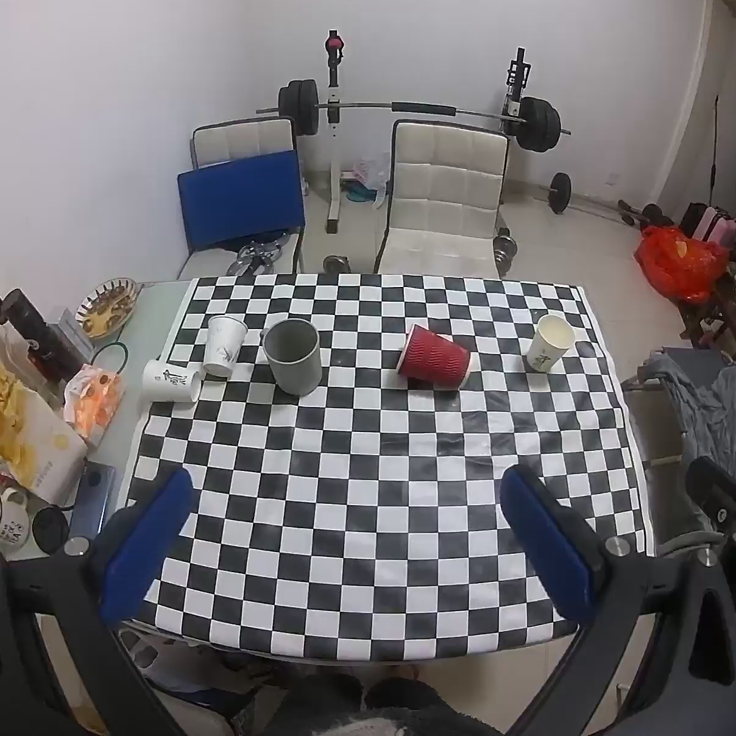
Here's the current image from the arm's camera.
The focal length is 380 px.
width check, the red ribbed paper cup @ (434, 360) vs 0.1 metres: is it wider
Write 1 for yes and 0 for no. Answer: 0
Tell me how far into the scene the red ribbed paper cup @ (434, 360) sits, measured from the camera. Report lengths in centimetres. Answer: 58.4 centimetres.
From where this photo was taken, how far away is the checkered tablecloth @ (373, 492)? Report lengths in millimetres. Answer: About 535 millimetres from the camera.
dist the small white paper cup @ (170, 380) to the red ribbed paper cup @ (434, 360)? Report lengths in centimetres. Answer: About 43.9 centimetres.
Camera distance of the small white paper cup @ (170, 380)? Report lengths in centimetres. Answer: The small white paper cup @ (170, 380) sits about 58.8 centimetres away.
